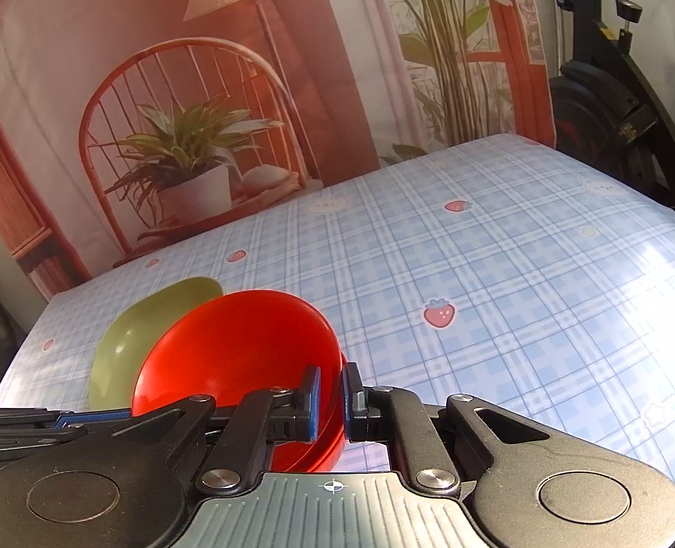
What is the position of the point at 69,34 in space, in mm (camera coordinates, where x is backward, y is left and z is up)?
(-405, 470, 430)

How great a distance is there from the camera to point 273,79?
546 mm

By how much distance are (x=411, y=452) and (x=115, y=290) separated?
1.889 feet

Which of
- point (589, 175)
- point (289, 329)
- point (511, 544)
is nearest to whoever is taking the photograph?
point (511, 544)

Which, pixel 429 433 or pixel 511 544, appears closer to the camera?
pixel 511 544

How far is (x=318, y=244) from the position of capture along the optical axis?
0.42m

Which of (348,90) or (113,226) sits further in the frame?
(113,226)

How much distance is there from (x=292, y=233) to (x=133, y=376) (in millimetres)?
257

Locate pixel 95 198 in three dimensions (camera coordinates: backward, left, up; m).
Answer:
(-0.602, 0.479, 0.154)

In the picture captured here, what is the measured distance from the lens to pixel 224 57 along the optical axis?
50.6 centimetres

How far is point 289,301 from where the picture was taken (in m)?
0.18

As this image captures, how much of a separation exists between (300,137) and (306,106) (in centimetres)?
6.1

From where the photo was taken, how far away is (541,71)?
0.57m

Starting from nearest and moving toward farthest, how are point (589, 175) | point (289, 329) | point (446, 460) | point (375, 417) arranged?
point (446, 460)
point (375, 417)
point (289, 329)
point (589, 175)

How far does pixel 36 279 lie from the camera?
66.4cm

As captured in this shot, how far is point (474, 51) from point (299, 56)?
31.8cm

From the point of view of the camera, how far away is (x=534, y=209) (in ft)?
1.15

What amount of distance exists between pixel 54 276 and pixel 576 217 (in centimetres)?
97.3

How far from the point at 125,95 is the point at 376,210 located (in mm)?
481

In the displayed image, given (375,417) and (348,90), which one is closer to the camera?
(375,417)

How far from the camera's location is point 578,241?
0.29 metres

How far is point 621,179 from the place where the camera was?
0.58m

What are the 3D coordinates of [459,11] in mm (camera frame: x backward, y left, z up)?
(-500, -219, 468)
